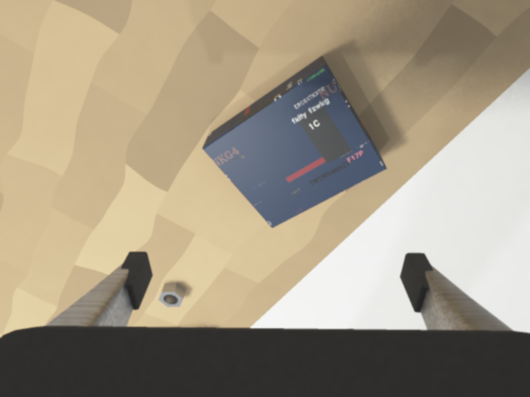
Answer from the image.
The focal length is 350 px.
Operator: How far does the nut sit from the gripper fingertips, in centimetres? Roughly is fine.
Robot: 20cm.
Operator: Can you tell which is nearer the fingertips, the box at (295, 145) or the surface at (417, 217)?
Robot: The box.
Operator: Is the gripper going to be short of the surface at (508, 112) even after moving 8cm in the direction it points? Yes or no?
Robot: Yes.
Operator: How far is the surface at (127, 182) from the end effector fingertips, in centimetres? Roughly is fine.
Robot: 16cm.
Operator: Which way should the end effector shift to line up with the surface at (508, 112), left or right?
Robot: Right.
